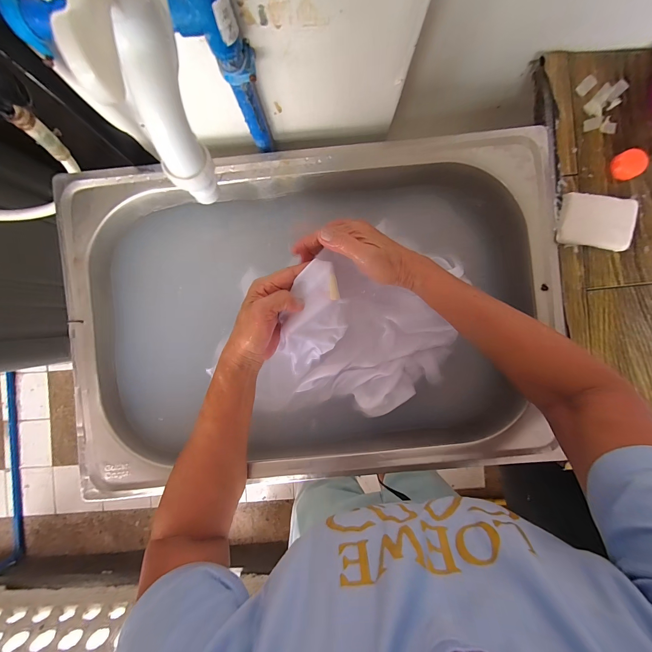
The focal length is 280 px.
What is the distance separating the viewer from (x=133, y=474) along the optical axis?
351 millimetres

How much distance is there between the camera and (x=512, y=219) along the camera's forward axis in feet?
1.150

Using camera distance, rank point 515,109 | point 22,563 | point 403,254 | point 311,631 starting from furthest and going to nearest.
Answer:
1. point 22,563
2. point 515,109
3. point 403,254
4. point 311,631

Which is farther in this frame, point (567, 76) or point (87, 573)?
point (87, 573)

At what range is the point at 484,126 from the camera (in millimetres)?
463

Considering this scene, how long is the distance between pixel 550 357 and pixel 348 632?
271 mm

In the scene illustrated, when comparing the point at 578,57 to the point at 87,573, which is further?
the point at 87,573

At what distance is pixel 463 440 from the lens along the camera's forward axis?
416 mm

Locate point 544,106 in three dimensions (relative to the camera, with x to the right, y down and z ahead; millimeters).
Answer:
(264, -264, 339)

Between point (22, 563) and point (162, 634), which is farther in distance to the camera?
point (22, 563)

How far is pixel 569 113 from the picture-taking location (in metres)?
0.336

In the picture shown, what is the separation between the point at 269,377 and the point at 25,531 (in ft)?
5.164

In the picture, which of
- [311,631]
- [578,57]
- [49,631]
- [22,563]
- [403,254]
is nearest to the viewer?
[311,631]

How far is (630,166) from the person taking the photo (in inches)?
12.79

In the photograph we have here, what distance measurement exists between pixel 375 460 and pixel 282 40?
1.662 feet

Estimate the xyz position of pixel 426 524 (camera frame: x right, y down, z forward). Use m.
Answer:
(0.085, 0.168, 0.238)

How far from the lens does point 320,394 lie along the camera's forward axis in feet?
1.298

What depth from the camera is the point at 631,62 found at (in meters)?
0.337

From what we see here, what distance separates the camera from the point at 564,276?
34.0cm

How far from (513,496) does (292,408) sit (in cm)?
71.5

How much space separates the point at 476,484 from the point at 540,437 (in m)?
1.021

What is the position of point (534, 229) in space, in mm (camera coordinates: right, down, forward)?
(253, -117, 340)

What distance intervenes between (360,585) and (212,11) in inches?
16.21
